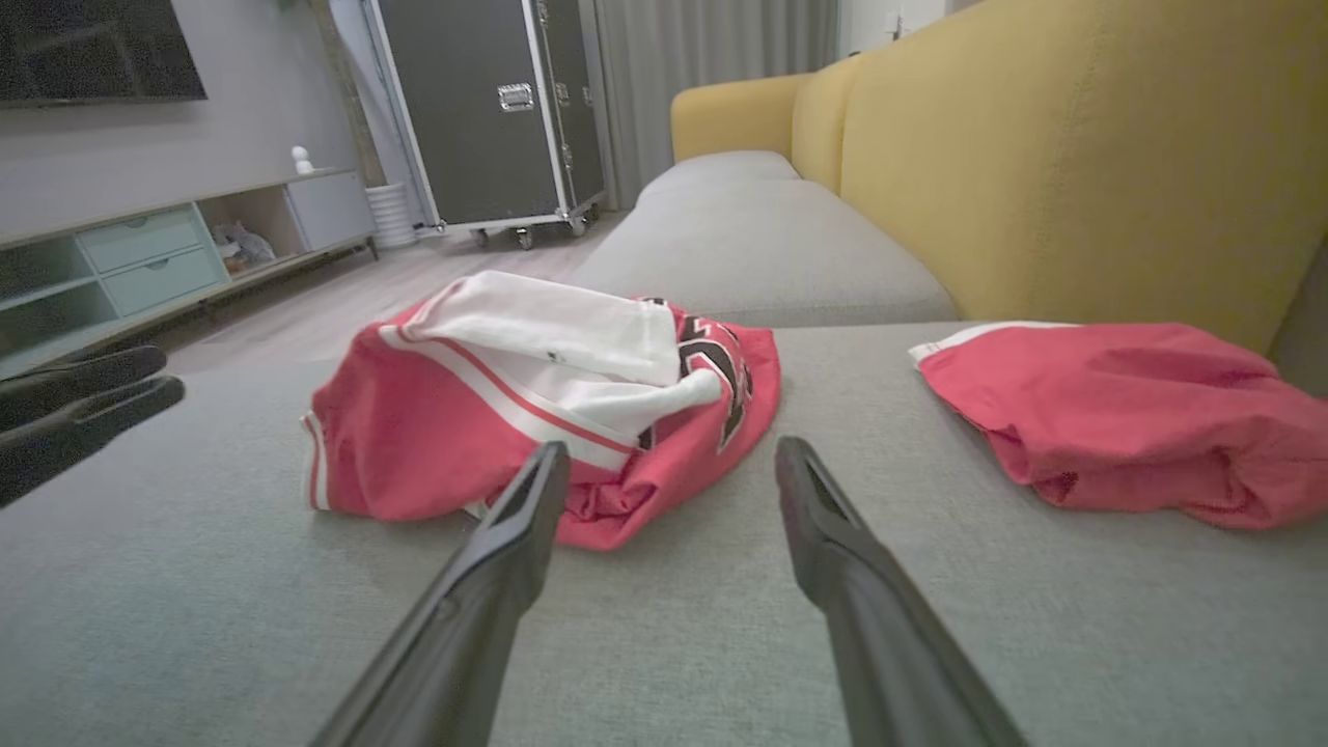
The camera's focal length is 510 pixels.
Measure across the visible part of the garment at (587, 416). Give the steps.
Actual size ~ 20.9 cm
Edge pixels: (331, 380), (757, 440)
Size in the image = sqrt((757 - 331)**2 + (440 - 380)**2) = 430 px
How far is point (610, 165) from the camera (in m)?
3.45
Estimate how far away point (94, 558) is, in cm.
26.3
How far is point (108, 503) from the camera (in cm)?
30.5
